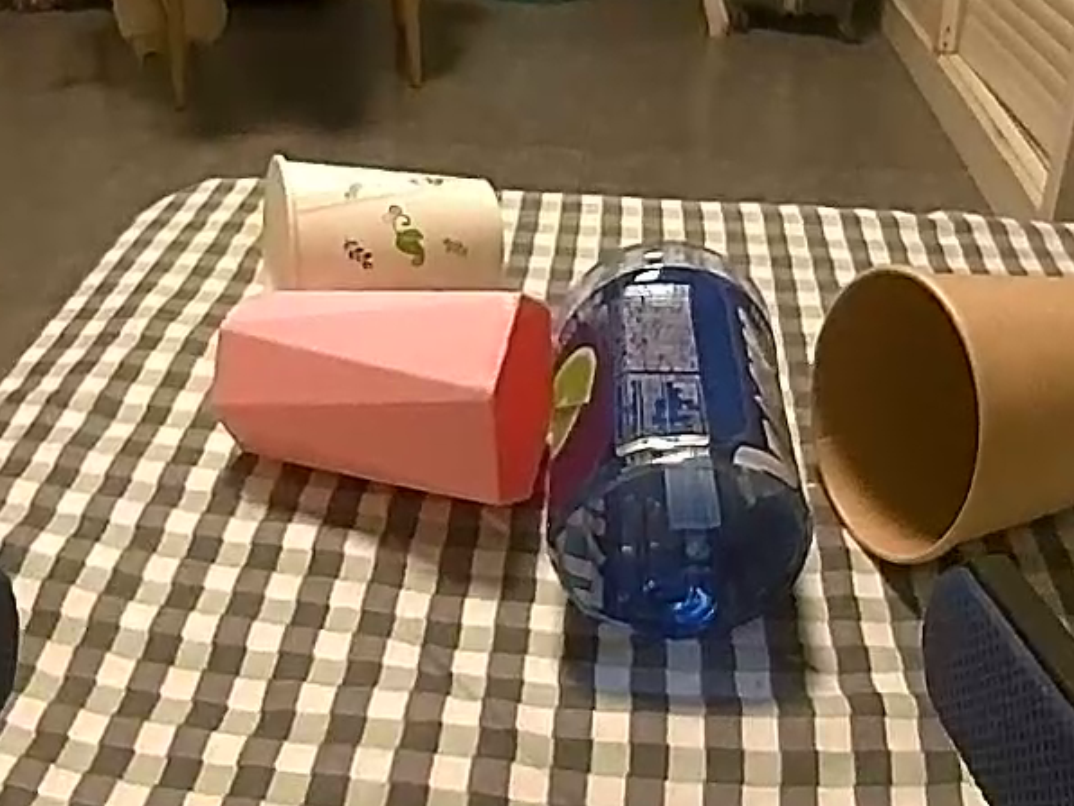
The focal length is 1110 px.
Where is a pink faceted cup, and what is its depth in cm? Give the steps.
Position in the image: (379, 393)
Edges: (211, 388), (552, 400)
Size in the image = √((552 - 211)² + (400 - 388)²) = 341 px
Real size ≈ 10.6 cm
Distance from the camera = focal length · real size / size in the image = 1110 · 10.6 / 341 = 34.5 cm
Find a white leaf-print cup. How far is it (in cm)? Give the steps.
Position in the image: (384, 226)
Edges: (262, 224), (507, 224)
Size in the image = 507 - 262 = 245 px
Real size ≈ 8.9 cm
Distance from the camera = focal length · real size / size in the image = 1110 · 8.9 / 245 = 40.3 cm
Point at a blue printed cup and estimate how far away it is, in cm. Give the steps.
Position in the image: (676, 439)
Edges: (547, 471), (786, 426)
Size in the image = √((786 - 547)² + (471 - 426)²) = 243 px
Real size ≈ 6.3 cm
Distance from the camera = focal length · real size / size in the image = 1110 · 6.3 / 243 = 28.8 cm
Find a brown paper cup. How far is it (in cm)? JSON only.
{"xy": [988, 412], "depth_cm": 26.7}
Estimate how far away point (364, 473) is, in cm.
32.9
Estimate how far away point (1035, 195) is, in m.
1.439
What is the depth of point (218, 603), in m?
0.298
